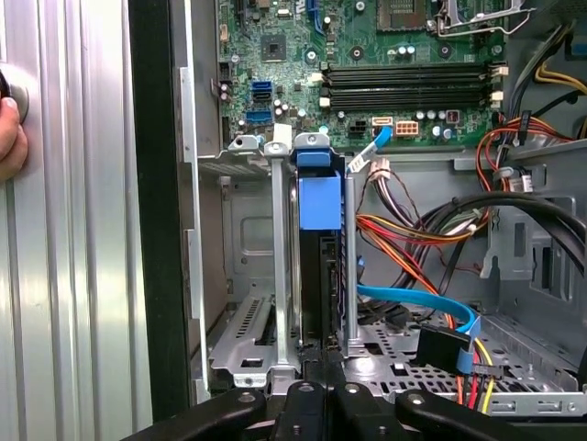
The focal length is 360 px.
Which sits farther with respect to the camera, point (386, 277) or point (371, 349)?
point (386, 277)

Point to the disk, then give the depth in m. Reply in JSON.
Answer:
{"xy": [318, 257], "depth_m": 0.190}

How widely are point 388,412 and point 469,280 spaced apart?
27.3cm

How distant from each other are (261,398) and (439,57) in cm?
31.3

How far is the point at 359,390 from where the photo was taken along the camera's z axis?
115 millimetres

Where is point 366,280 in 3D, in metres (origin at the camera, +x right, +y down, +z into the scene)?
(0.069, 0.052, 0.341)

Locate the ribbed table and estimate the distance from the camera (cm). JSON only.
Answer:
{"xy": [73, 276], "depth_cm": 35.5}

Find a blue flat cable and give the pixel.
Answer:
[415,297]

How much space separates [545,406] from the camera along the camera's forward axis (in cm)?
17.6

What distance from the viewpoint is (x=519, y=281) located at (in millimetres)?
295

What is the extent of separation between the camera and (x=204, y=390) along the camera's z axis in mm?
182

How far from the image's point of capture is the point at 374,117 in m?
0.315

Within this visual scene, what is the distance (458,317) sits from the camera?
18.2cm

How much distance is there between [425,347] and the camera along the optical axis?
130 millimetres

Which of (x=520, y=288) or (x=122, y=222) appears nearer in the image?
(x=520, y=288)

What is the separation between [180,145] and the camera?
6.72 inches

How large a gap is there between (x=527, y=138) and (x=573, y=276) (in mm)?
111

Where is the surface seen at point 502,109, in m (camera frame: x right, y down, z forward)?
(0.182, -0.100, 0.312)

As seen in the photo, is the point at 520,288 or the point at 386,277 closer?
the point at 520,288

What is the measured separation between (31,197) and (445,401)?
0.395 m
